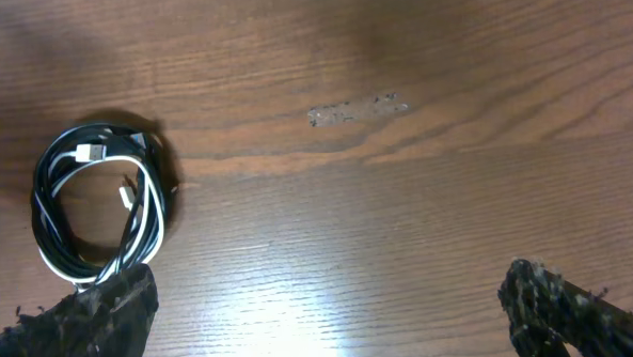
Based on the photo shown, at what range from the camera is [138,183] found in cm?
27.9

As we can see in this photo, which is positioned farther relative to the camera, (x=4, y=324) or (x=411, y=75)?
(x=4, y=324)

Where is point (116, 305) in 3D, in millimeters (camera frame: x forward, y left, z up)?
(78, 44, -28)

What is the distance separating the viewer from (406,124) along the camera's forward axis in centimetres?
28.2

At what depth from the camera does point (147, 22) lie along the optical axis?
296mm

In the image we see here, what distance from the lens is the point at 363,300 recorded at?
0.287m

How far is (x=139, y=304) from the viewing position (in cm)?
8.7

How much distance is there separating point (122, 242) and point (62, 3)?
0.217m

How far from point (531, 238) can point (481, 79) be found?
135 mm

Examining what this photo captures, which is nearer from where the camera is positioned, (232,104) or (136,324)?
(136,324)

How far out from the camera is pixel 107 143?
282mm

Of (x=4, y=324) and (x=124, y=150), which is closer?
(x=124, y=150)

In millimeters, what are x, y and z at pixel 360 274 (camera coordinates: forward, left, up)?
(287, -36, -79)

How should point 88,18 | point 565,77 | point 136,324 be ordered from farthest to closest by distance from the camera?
point 88,18, point 565,77, point 136,324

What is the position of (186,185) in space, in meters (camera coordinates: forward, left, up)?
(0.296, 0.110, -0.006)

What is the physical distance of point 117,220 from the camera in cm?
30.1

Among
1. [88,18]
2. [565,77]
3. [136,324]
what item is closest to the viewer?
[136,324]

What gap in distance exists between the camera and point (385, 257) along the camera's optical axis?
28.5cm

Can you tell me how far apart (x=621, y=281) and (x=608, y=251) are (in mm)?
26

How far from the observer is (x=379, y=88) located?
28.3 cm

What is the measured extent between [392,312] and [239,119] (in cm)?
20.5

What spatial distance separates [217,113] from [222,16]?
83 mm

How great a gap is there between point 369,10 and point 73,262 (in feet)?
1.052
